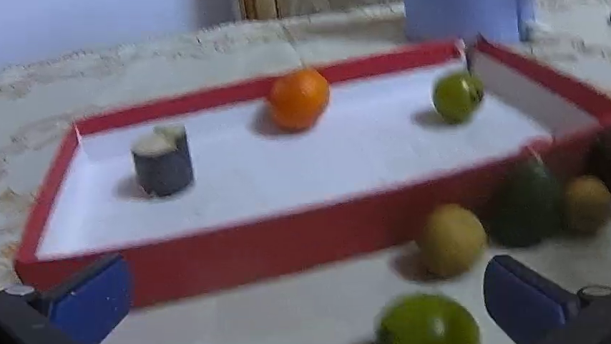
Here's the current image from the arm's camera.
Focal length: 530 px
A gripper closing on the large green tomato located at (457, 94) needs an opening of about 4 centimeters.
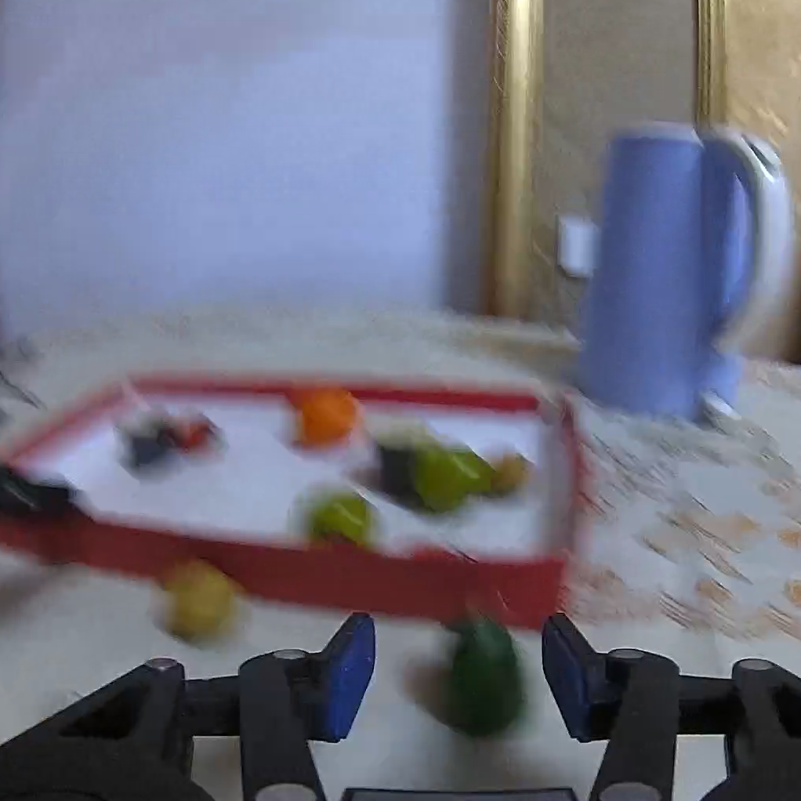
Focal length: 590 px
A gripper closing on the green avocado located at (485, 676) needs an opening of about 2 centimeters.
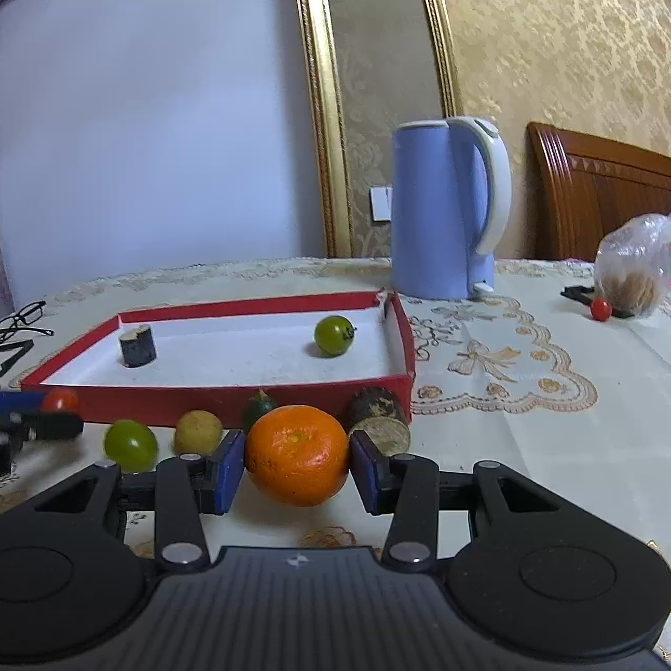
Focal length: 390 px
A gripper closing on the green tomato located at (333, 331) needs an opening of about 3 centimeters.
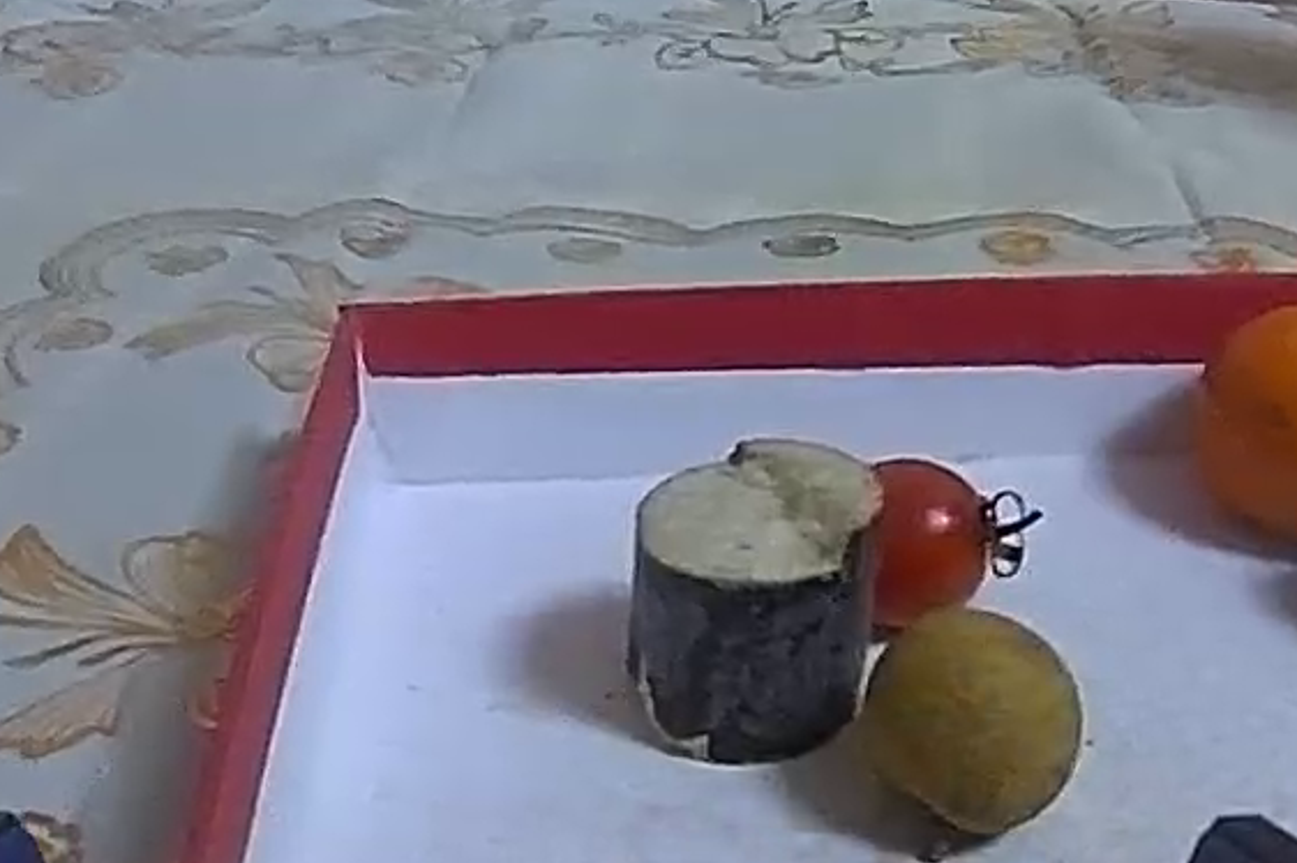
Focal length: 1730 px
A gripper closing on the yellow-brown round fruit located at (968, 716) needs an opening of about 3 centimeters.
